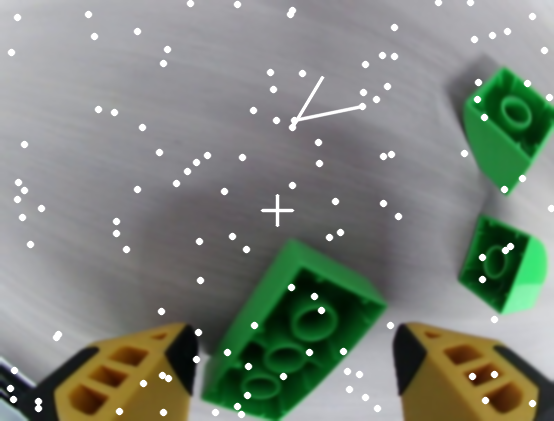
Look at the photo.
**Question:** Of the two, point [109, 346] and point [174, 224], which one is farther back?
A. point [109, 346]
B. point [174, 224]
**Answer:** B

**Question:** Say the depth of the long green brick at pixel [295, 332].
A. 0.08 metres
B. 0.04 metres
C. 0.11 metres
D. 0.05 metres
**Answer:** A

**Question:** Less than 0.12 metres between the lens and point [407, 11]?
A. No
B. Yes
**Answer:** B

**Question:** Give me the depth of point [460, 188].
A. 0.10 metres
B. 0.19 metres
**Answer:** A

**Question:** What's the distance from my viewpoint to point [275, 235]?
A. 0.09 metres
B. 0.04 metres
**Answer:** A

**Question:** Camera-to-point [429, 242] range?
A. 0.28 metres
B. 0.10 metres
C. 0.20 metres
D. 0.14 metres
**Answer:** B

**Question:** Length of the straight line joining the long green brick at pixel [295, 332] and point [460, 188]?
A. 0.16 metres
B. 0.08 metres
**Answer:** B

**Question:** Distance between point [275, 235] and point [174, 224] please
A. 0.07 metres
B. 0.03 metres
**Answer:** B

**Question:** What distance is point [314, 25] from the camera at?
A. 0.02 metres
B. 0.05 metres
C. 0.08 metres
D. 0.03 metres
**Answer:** C

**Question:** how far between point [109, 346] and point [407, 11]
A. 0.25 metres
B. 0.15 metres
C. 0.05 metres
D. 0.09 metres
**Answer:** B

